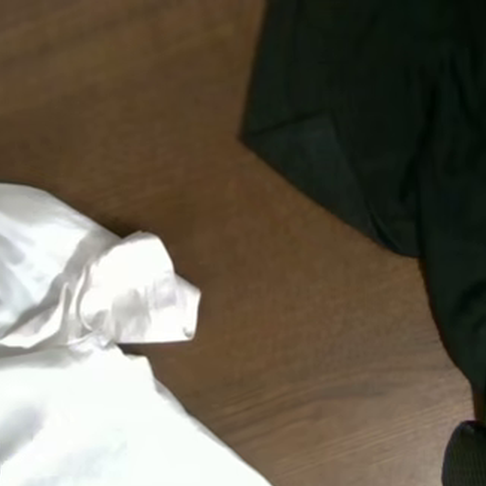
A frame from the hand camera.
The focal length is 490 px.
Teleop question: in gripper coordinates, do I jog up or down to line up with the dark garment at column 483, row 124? Move the gripper up.
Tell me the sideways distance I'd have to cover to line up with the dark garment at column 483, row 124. 17.6 cm right or so.
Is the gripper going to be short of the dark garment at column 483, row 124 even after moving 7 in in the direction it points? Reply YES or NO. YES
